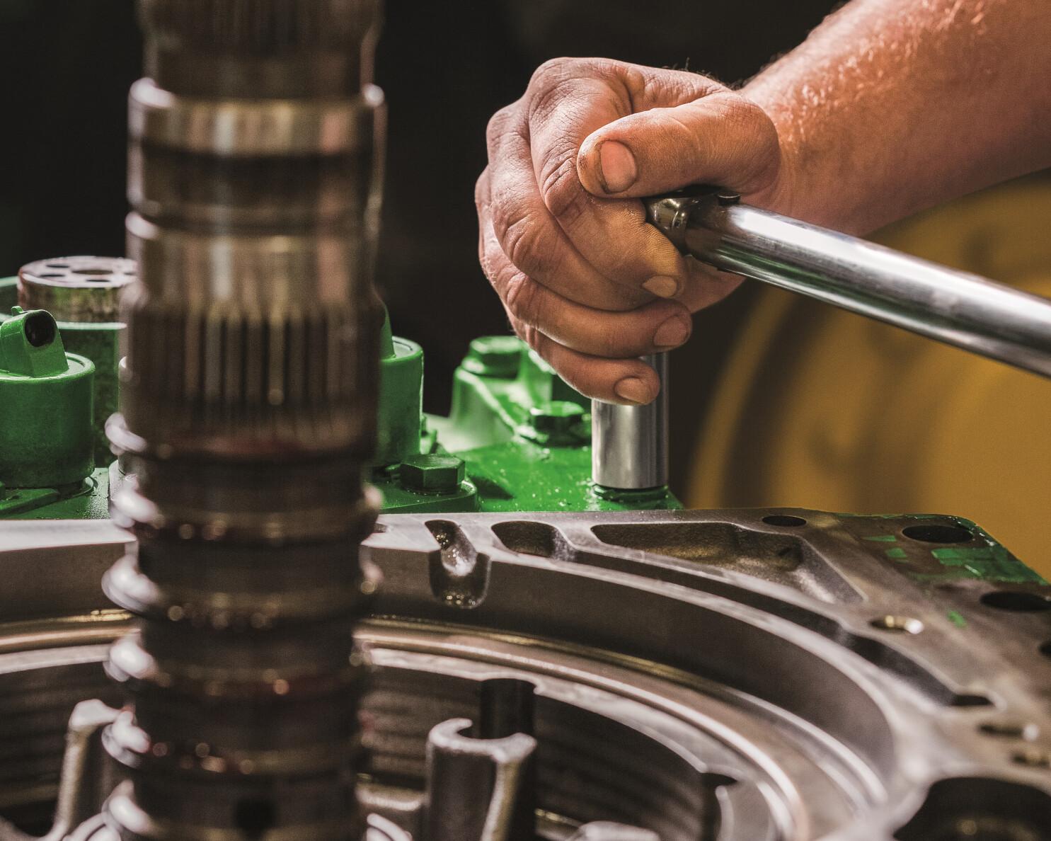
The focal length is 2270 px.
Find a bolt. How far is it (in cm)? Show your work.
Position in the image: (432, 473)
Edges: (398, 474), (463, 473)
Size in the image = sqrt((463 - 398)**2 + (474 - 473)**2) = 65 px
Real size ~ 2.3 cm
Depth = focal length * real size / size in the image = 2270 * 2.3 / 65 = 80.3 cm
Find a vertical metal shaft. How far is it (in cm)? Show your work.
Position in the image: (632, 439)
Edges: (616, 489), (659, 353)
Size in the image = sqrt((659 - 616)**2 + (489 - 353)**2) = 143 px
Real size ~ 5.0 cm
Depth = focal length * real size / size in the image = 2270 * 5.0 / 143 = 79.4 cm
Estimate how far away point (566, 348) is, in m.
0.87
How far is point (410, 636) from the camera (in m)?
0.65
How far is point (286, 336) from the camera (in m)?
0.51
